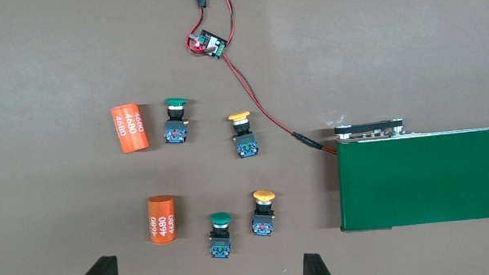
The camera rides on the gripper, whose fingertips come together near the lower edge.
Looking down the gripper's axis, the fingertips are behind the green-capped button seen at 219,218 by three hundred ninety-seven millimetres.
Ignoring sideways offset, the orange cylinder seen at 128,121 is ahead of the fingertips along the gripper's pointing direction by three hundred eighty millimetres.
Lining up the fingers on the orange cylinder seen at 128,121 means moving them one hundred sixty-nine millimetres left and sixty-six millimetres up.
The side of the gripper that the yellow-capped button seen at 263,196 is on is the right.
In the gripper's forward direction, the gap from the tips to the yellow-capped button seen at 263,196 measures three hundred ninety-six millimetres.
